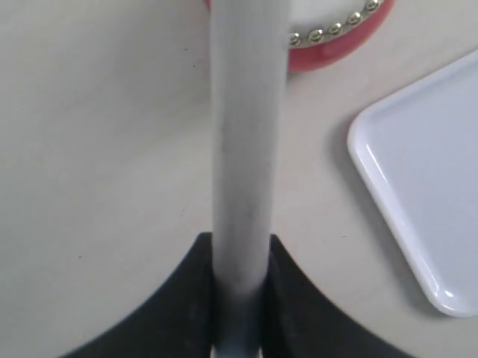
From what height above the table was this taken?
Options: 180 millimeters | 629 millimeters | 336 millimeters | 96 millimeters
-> 336 millimeters
